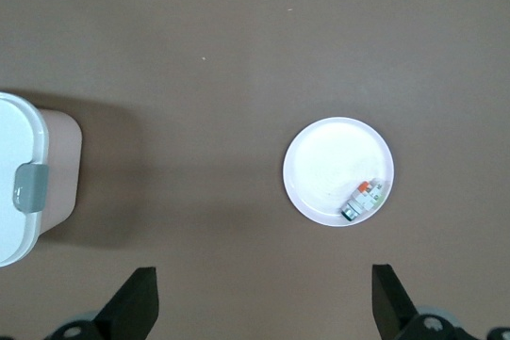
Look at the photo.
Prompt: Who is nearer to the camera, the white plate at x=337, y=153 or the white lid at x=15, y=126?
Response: the white lid

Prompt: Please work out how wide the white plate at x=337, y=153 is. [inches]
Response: around 7.3 in

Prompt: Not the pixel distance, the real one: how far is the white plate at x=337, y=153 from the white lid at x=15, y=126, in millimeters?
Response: around 466 mm

